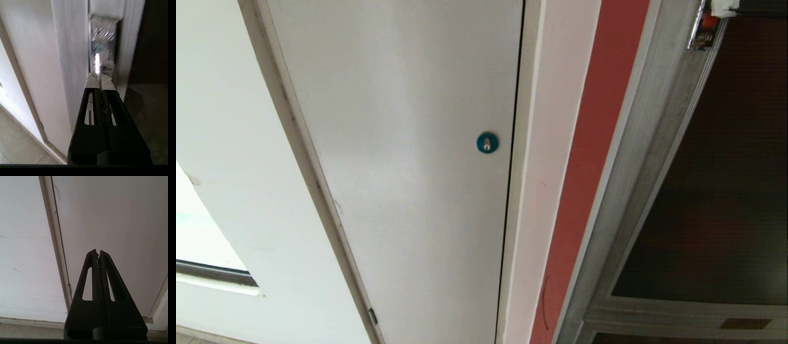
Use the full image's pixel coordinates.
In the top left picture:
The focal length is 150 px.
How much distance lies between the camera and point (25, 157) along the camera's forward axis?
4.850 ft

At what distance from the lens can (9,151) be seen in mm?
1537

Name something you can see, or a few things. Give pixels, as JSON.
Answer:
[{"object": "shiny latch", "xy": [103, 37]}]

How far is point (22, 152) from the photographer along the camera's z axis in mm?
1516

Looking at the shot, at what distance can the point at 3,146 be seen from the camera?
1580 mm

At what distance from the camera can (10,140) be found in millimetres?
1618

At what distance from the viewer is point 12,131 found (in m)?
1.698
